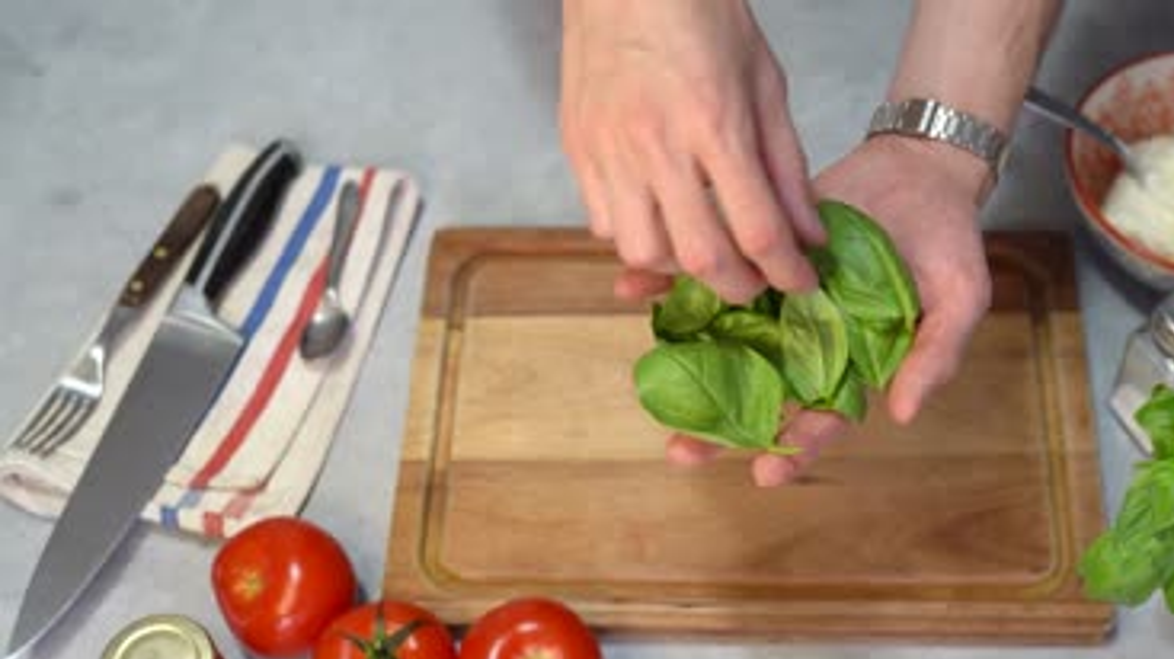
Seen from the camera, the fork at 123,311 lies at a depth of 1.26 m.
The depth at the salt shaker at 1169,353 is 1.20 m.
The surface at 46,39 lies at roughly 1.40 m from the camera.
The distance between the lens and the surface at 97,452 is 1.21 m.
From the lens, the surface at 81,334 is about 1.28 m away.
